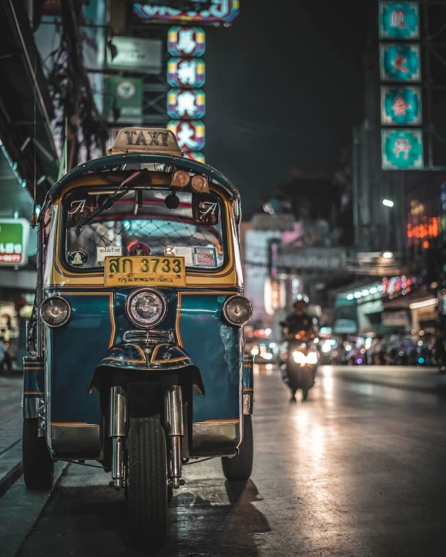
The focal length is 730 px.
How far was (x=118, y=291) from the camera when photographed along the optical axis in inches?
205

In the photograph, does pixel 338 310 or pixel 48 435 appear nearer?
pixel 48 435

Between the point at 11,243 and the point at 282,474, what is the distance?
9783 mm

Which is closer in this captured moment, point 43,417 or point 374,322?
point 43,417

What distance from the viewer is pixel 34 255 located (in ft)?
77.6

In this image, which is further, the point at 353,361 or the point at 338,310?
the point at 338,310

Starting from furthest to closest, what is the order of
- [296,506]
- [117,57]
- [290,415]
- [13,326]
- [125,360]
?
[13,326], [117,57], [290,415], [296,506], [125,360]

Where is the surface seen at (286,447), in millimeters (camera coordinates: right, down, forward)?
(775, 2057, 8891)

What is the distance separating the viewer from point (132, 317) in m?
5.07

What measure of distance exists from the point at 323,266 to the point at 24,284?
80.9 ft

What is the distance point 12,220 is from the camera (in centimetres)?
1555

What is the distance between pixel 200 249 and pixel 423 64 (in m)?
24.6

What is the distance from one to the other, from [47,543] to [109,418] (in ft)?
2.96

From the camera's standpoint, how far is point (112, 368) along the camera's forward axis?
4762mm

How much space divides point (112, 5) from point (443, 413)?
25767 millimetres

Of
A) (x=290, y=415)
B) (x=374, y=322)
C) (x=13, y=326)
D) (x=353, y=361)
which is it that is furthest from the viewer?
(x=374, y=322)

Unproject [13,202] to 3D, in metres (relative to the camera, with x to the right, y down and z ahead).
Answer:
(-5.20, -1.90, 18.12)

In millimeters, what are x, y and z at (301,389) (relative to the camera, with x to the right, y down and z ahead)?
(1689, 2398, 15742)

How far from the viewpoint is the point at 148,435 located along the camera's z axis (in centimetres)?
454

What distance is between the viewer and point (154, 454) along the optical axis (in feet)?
14.8

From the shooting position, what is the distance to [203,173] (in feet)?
19.1

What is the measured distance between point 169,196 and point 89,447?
222 centimetres

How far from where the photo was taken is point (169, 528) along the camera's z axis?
5.11 meters
